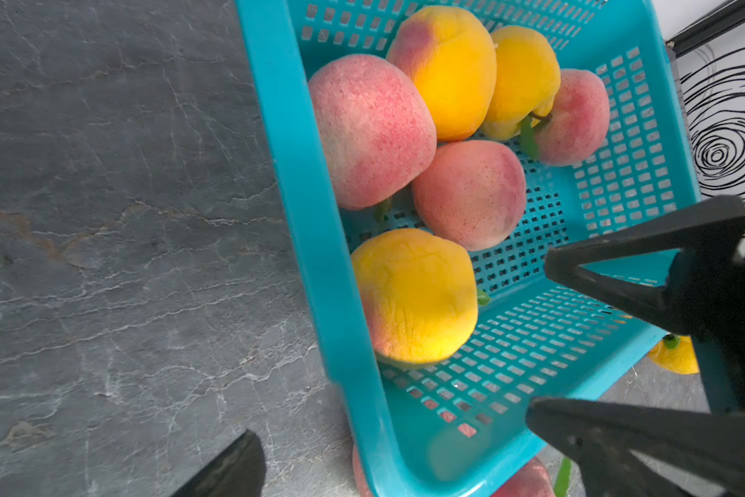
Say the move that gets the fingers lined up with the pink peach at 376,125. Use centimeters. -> left by 2.1; up by 6.8
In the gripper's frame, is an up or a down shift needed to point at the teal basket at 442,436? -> down
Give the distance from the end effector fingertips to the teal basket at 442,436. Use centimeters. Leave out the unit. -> 5.9
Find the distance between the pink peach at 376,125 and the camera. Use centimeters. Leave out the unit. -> 15.7
